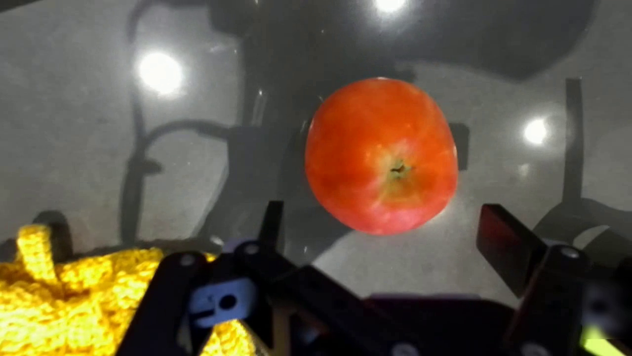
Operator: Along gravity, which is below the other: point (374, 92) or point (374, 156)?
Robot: point (374, 92)
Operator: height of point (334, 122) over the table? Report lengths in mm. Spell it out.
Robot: sixty-seven millimetres
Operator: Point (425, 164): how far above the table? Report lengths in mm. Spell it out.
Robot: eighty-one millimetres
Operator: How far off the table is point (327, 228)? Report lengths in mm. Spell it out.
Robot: zero millimetres
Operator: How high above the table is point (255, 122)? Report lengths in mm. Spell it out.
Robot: zero millimetres
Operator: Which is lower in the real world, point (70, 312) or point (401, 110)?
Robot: point (70, 312)
